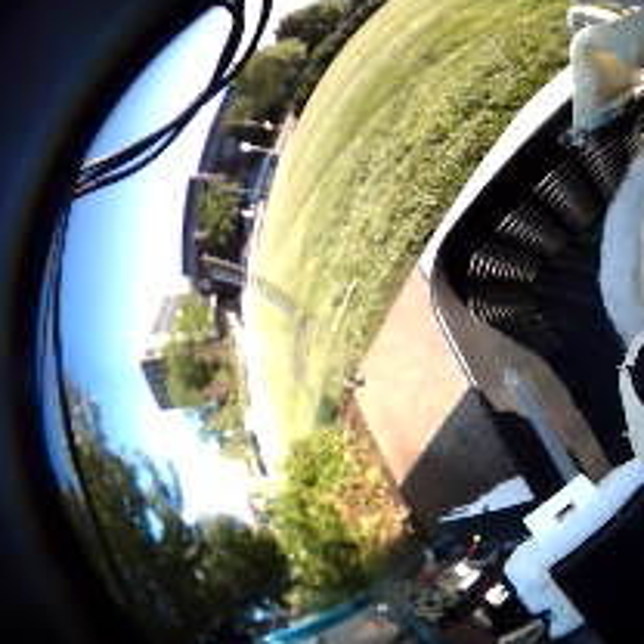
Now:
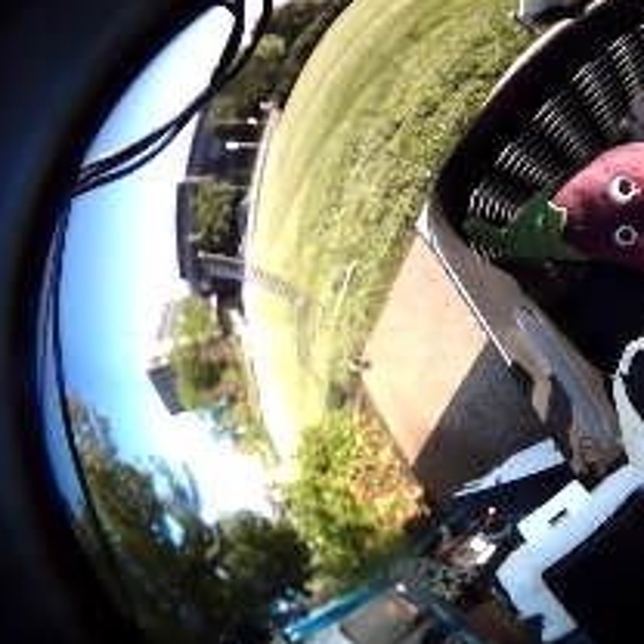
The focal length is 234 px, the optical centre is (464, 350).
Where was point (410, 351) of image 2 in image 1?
[404, 373]
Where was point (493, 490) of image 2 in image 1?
[479, 518]
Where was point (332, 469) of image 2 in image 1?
[319, 483]
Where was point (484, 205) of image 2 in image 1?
[483, 269]
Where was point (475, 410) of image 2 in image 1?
[464, 436]
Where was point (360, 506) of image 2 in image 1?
[345, 523]
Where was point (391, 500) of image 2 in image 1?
[376, 519]
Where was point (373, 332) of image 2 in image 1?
[368, 351]
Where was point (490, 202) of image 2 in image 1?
[489, 267]
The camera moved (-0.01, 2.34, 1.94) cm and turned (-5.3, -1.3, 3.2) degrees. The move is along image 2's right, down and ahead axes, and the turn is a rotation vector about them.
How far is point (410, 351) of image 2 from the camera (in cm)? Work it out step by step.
Match in image 1: (404, 373)
Lens distortion: small
With the camera's turn undone = (404, 373) rotated by (5.3, 1.3, -3.2) degrees = (411, 354)
Shift in y = 354 - 351 = 3 px, too small to triangulate
Estimated depth ≈ 133.3 cm
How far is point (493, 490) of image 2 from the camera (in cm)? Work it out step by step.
Match in image 1: (479, 518)
Lens distortion: too large to triangulate
Estimated depth ≈ 64.8 cm
